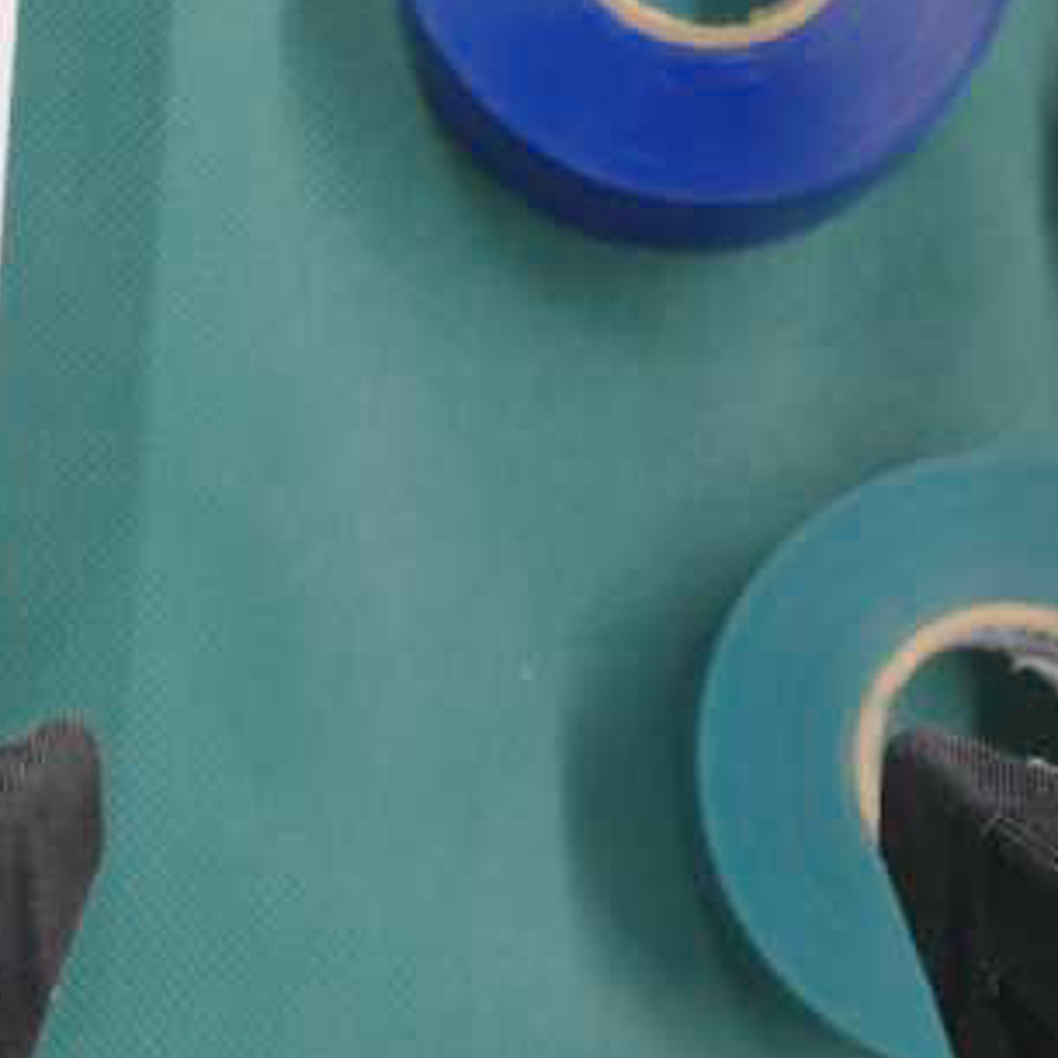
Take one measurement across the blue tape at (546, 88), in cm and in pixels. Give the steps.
True size ~ 6.7 cm
Edge pixels: (417, 60), (983, 60)
Size in pixels = 983 - 417 = 566 px
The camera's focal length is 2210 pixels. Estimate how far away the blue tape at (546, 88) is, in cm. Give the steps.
Depth = focal length * true size / size in pixels = 2210 * 6.7 / 566 = 26.2 cm
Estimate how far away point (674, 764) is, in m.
0.267
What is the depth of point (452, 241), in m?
0.274
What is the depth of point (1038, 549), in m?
0.255
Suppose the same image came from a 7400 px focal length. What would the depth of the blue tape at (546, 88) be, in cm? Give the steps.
Depth = focal length * true size / size in pixels = 7400 * 6.7 / 566 = 87.6 cm
